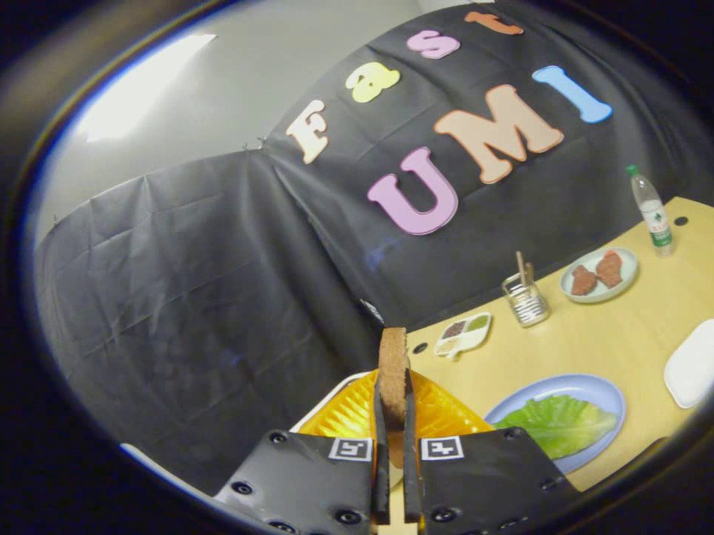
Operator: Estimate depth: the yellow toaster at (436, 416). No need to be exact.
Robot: ~8 centimetres
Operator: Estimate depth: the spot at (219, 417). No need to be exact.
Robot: ~52 centimetres
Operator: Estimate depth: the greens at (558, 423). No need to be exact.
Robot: ~17 centimetres
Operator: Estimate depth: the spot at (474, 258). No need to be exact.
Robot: ~80 centimetres
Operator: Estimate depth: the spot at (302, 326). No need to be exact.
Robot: ~87 centimetres
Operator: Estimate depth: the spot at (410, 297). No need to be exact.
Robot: ~99 centimetres
